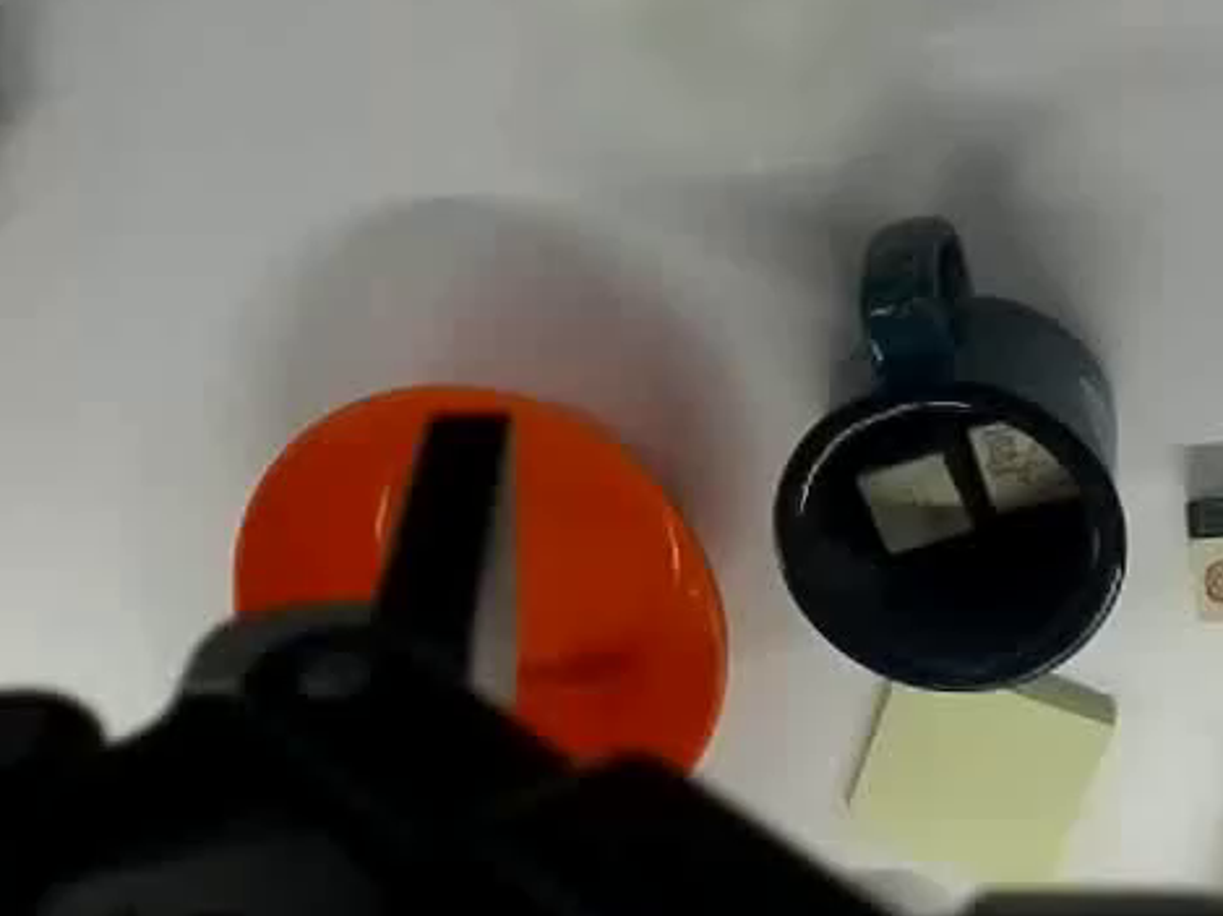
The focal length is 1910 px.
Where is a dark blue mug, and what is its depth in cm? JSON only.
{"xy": [945, 484], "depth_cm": 59.8}
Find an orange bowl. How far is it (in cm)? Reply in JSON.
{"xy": [621, 635], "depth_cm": 67.5}
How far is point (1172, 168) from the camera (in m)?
0.591
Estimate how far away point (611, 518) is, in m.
0.655
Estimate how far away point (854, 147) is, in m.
0.607
